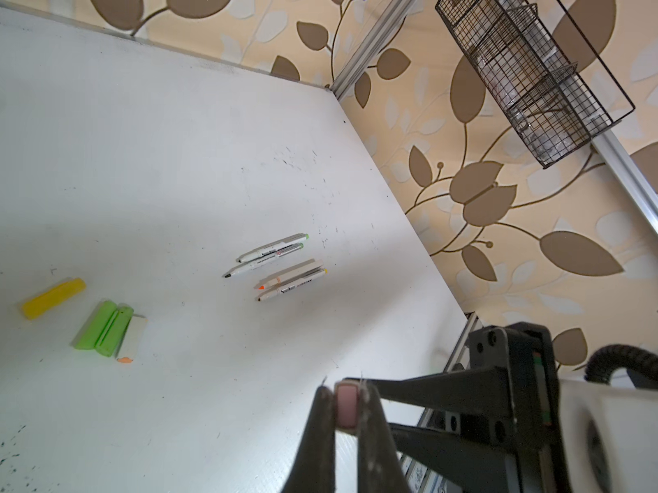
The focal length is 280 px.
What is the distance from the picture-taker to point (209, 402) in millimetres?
290

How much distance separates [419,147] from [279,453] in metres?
0.707

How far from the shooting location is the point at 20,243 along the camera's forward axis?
261 millimetres

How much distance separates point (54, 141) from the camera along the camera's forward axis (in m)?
0.313

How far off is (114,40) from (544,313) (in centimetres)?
96.7

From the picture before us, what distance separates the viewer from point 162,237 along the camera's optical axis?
33.3 centimetres

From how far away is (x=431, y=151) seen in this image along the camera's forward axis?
723 millimetres

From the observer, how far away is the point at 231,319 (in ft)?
1.114

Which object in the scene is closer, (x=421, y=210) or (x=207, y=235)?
(x=207, y=235)

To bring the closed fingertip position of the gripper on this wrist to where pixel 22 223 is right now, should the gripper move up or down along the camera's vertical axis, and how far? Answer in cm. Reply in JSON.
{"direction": "up", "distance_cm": 7.1}

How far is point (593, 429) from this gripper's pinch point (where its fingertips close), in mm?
72

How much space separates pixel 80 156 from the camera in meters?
0.322

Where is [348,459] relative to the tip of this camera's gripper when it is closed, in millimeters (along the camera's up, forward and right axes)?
(-201, 254, 20)

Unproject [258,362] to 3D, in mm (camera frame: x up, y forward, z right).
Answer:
(-130, 336, -83)

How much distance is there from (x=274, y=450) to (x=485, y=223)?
650mm

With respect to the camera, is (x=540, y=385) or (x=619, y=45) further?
(x=619, y=45)

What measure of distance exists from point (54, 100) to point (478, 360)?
487 millimetres

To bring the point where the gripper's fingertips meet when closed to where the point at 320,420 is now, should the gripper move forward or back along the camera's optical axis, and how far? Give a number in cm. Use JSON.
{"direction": "back", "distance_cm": 1.8}

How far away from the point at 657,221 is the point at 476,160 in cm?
34.3

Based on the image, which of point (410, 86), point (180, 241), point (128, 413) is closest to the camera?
point (128, 413)

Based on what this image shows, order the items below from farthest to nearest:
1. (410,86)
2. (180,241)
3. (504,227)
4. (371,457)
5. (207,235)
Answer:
(410,86), (504,227), (207,235), (180,241), (371,457)

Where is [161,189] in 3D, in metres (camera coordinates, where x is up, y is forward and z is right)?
(0.067, 0.360, -0.208)

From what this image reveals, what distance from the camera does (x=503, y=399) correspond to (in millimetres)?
121

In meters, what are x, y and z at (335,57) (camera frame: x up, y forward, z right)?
(0.475, 0.737, 0.019)

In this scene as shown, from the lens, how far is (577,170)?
54.2 cm

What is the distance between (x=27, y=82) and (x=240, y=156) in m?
0.235
